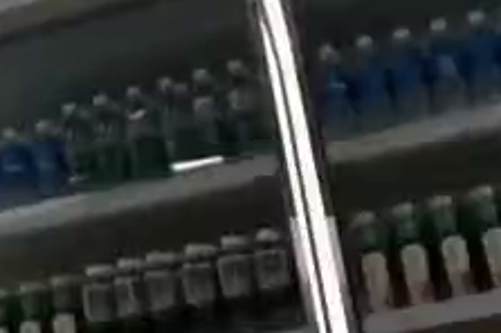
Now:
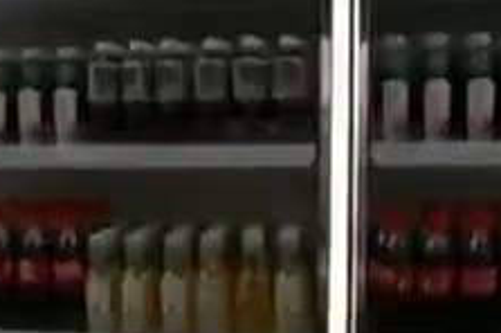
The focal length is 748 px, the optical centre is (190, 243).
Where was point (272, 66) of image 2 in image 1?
[254, 260]
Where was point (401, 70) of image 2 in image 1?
[375, 243]
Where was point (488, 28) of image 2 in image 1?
[448, 190]
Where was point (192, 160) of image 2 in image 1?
out of view
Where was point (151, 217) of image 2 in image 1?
out of view
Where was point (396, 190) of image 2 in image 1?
out of view
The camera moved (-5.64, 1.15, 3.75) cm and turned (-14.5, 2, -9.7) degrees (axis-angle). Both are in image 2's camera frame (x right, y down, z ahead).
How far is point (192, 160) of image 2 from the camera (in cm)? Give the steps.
In image 1: out of view, so can't triangulate
Depth: about 137.7 cm
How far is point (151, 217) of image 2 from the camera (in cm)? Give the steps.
In image 1: out of view, so can't triangulate
Depth: about 170.5 cm
